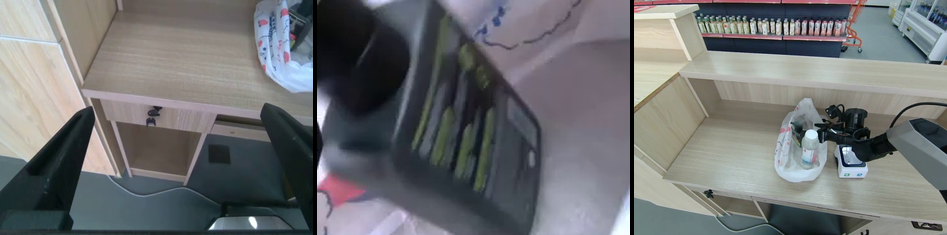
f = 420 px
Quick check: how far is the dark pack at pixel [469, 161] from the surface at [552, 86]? 0.089 meters
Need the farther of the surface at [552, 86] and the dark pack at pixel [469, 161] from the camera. the surface at [552, 86]
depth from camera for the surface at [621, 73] 0.205 meters
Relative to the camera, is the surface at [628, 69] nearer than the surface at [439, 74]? no
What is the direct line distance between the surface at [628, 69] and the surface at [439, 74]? 0.113 meters
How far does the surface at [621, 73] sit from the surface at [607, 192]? 0.060 meters
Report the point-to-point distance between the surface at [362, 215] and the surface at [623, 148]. 0.125 meters
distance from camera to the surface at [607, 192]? 0.178 meters
